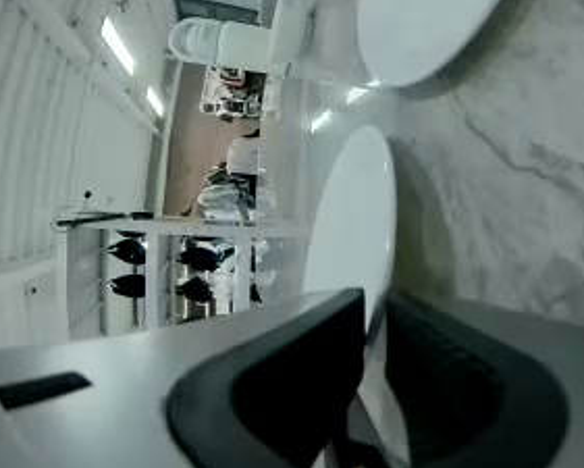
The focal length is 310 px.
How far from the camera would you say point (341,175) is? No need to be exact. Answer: 0.18 metres.
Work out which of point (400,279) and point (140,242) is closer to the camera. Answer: Point (400,279).
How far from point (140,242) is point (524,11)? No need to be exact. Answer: 2.15 metres.
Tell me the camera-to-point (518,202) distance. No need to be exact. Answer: 0.08 metres.
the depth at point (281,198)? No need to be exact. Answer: 0.50 metres.
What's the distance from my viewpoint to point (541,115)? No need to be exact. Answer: 0.06 metres.
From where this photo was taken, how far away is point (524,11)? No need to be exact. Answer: 0.06 metres.
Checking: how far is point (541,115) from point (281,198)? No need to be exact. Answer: 0.45 metres.
